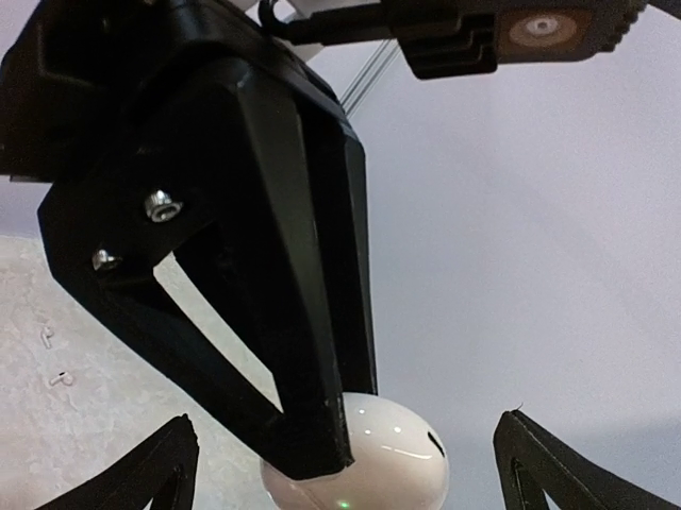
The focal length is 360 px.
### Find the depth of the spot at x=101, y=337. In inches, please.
~17 in

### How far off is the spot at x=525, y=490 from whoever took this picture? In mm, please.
~75 mm

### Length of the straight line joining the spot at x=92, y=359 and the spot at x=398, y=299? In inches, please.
~20 in

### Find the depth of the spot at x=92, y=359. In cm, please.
~40 cm

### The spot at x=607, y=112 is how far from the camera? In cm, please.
~43 cm

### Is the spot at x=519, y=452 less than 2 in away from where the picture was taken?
no

